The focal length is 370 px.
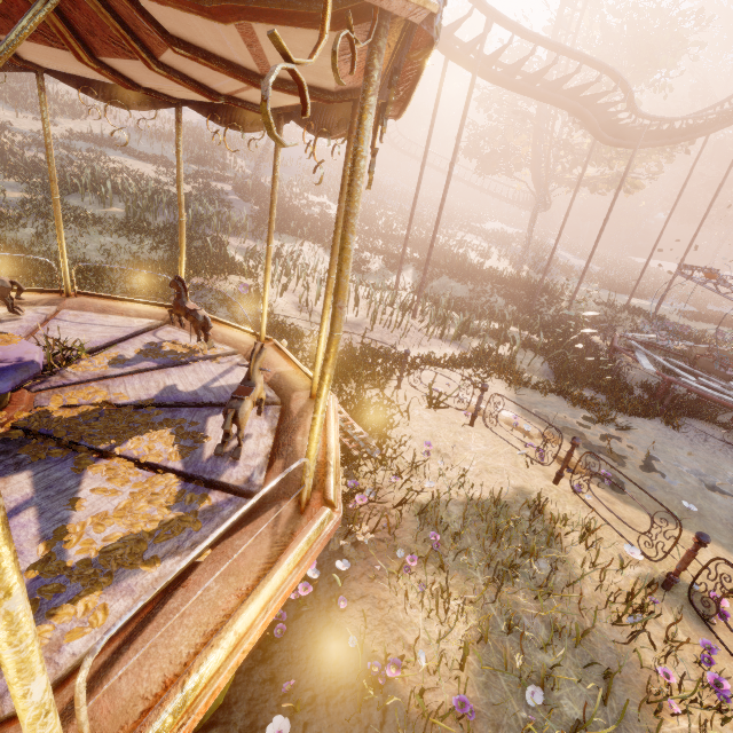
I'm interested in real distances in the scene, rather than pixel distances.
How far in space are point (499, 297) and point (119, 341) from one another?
807 inches

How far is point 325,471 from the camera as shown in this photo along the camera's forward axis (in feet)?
12.1

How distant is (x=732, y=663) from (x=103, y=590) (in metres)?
6.31

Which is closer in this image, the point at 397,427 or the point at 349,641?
the point at 349,641

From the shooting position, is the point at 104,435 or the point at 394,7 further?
the point at 104,435

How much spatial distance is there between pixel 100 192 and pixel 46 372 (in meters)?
16.3

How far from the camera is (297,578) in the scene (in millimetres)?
2648

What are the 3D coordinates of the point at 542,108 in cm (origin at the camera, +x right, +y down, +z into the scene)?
(1157, -1700, 2412)

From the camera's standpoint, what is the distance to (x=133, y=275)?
37.5ft

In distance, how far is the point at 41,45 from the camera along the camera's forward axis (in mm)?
4074

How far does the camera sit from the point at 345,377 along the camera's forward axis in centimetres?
873

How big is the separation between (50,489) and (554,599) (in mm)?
5483

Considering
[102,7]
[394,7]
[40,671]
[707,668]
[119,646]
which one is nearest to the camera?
[40,671]

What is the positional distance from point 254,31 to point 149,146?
1442 inches

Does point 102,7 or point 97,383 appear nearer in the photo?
point 102,7

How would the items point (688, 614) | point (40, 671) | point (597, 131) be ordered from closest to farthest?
1. point (40, 671)
2. point (688, 614)
3. point (597, 131)

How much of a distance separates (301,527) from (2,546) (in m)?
2.18

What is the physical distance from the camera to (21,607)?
116 cm

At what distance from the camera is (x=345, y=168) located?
12.7 feet

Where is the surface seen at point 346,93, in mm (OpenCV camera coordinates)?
(-192, -2619, 3514)

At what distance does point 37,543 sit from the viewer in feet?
8.40

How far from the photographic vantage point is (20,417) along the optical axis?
3.72 m

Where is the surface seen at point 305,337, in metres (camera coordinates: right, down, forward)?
(-1.85, -0.88, 11.08)
